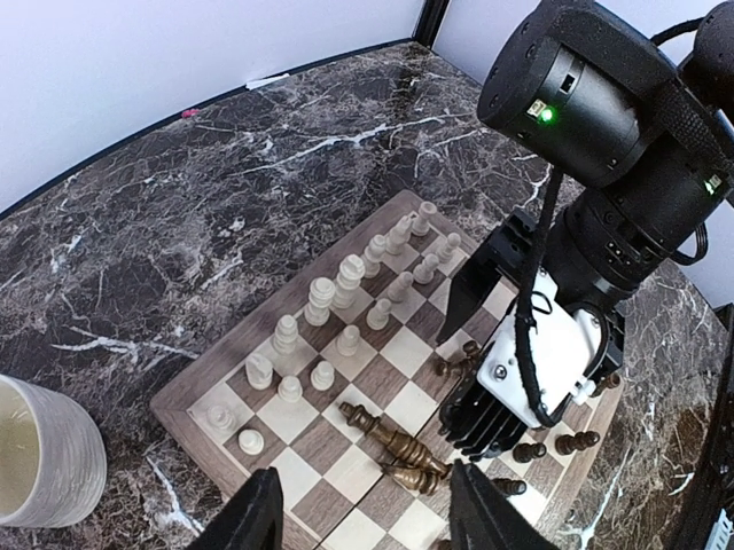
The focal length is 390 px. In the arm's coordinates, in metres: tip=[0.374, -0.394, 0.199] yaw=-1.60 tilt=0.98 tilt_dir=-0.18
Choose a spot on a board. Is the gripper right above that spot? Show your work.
Board: at (342, 507)
Going straight down, the gripper lands at: (311, 488)
Error right in the image ≈ 0.020 m
Error up in the image ≈ -0.011 m
Image right, in the arm's axes = (cos(yaw), sin(yaw)) = (cos(-1.60), sin(-1.60)) = (-0.029, -1.000)
Image up, in the arm's axes = (-sin(yaw), cos(yaw)) = (1.000, -0.029)
Move = error right × image right + error up × image up = 0.020 × (-0.029, -1.000) + (-0.011) × (1.000, -0.029) = (-0.012, -0.020) m
Goal = tip + move = (0.374, -0.394) + (-0.012, -0.020) = (0.362, -0.414) m
Distance to move = √((-0.012)² + (-0.020)²) = 0.023 m
Lined up (within 0.02 m)? 0.023 ≥ 0.02, so no
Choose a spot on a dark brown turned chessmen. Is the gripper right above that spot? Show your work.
Dark brown turned chessmen: at (567, 444)
Going straight down, the gripper lands at: (311, 488)
Error right in the image ≈ 0.193 m
Error up in the image ≈ 0.020 m
Image right, in the arm's axes = (cos(yaw), sin(yaw)) = (cos(-1.60), sin(-1.60)) = (-0.029, -1.000)
Image up, in the arm's axes = (-sin(yaw), cos(yaw)) = (1.000, -0.029)
Move = error right × image right + error up × image up = 0.193 × (-0.029, -1.000) + 0.020 × (1.000, -0.029) = (0.014, -0.194) m
Goal = tip + move = (0.374, -0.394) + (0.014, -0.194) = (0.388, -0.588) m
Distance to move = √(0.014² + (-0.194)²) = 0.195 m
Lined up (within 0.02 m)? 0.195 ≥ 0.02, so no
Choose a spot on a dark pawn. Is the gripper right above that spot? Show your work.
Dark pawn: at (518, 487)
Going straight down, the gripper lands at: (311, 488)
Error right in the image ≈ 0.134 m
Error up in the image ≈ -0.008 m
Image right, in the arm's axes = (cos(yaw), sin(yaw)) = (cos(-1.60), sin(-1.60)) = (-0.029, -1.000)
Image up, in the arm's axes = (-sin(yaw), cos(yaw)) = (1.000, -0.029)
Move = error right × image right + error up × image up = 0.134 × (-0.029, -1.000) + (-0.008) × (1.000, -0.029) = (-0.012, -0.134) m
Goal = tip + move = (0.374, -0.394) + (-0.012, -0.134) = (0.362, -0.528) m
Distance to move = √((-0.012)² + (-0.134)²) = 0.135 m
Lined up (within 0.02 m)? 0.135 ≥ 0.02, so no
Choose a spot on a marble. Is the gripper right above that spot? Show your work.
Marble: at (143, 257)
Going straight down, the gripper lands at: (311, 488)
Error right in the image ≈ -0.151 m
Error up in the image ≈ 0.173 m
Image right, in the arm's axes = (cos(yaw), sin(yaw)) = (cos(-1.60), sin(-1.60)) = (-0.029, -1.000)
Image up, in the arm's axes = (-sin(yaw), cos(yaw)) = (1.000, -0.029)
Move = error right × image right + error up × image up = -0.151 × (-0.029, -1.000) + 0.173 × (1.000, -0.029) = (0.177, 0.146) m
Goal = tip + move = (0.374, -0.394) + (0.177, 0.146) = (0.551, -0.248) m
Distance to move = √(0.177² + 0.146²) = 0.229 m
Lined up (within 0.02 m)? 0.229 ≥ 0.02, so no
